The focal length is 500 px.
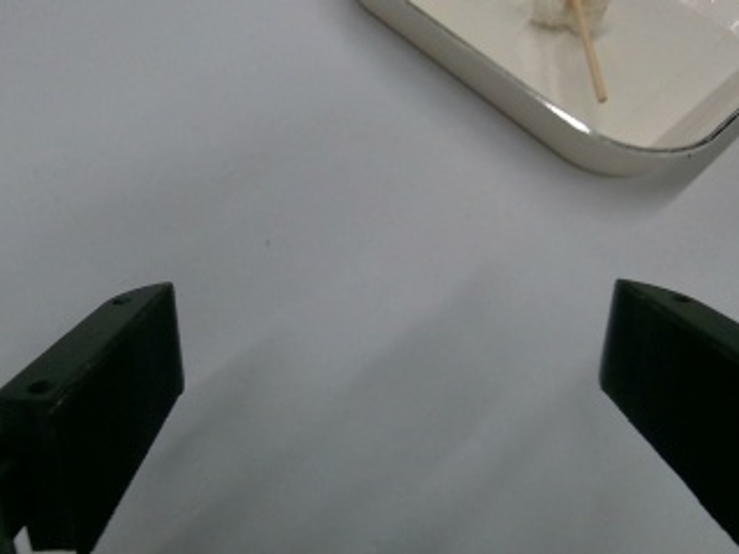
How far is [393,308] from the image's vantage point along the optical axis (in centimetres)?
13.4

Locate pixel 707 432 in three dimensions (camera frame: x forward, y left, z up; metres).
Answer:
(0.075, -0.049, -0.023)

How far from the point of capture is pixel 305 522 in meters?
0.11

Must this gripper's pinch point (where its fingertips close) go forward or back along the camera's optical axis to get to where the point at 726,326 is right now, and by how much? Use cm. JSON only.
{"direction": "back", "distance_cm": 3.6}

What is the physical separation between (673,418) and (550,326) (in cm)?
5.5

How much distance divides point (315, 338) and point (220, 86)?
0.10 m

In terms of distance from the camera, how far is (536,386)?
0.13 metres

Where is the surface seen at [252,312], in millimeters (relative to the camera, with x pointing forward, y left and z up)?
(128, 30, -9)

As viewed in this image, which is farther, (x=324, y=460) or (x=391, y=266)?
(x=391, y=266)

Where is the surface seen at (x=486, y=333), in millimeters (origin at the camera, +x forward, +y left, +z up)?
(133, -30, -15)

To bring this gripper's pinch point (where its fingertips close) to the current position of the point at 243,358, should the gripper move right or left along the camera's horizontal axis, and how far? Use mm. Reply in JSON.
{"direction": "left", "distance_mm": 34}

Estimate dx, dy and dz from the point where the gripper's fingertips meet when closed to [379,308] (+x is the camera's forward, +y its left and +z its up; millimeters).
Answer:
(19, 0, -1)

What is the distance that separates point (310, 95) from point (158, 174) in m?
0.06

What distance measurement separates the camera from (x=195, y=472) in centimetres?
10.8

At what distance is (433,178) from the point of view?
0.16 meters

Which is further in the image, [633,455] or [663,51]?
[663,51]

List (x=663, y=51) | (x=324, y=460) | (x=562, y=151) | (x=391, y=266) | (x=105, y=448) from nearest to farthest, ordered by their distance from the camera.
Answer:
(x=105, y=448) < (x=324, y=460) < (x=391, y=266) < (x=562, y=151) < (x=663, y=51)

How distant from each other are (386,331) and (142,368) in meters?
0.07

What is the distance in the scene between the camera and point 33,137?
0.480ft

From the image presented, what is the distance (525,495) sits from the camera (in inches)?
4.53

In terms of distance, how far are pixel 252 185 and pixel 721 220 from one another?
145 millimetres

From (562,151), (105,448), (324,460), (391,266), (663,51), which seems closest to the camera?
(105,448)

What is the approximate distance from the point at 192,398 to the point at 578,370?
96mm

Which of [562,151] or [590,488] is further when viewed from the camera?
[562,151]

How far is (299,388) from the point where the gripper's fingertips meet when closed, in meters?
0.03

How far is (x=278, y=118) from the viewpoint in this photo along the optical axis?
0.529 feet

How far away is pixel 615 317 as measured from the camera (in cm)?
9.5
